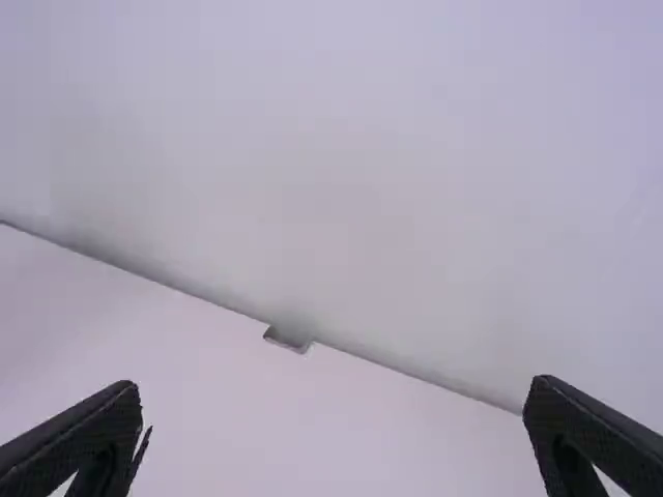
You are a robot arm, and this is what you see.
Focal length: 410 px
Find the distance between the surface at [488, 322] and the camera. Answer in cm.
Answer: It's 48.5 cm away.
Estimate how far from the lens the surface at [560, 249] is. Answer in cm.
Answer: That's 41.6 cm.
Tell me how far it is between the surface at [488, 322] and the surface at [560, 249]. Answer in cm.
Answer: ~12.2 cm
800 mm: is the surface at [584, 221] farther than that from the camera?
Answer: Nope
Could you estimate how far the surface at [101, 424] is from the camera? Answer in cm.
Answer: The depth is 7.9 cm.
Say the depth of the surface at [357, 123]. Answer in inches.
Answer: Depth: 17.0 in.
